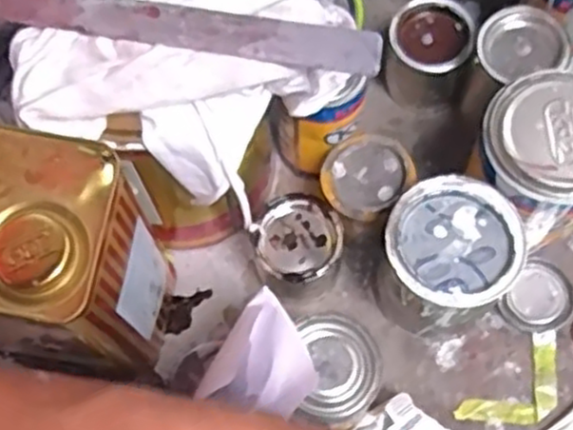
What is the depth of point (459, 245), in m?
0.54
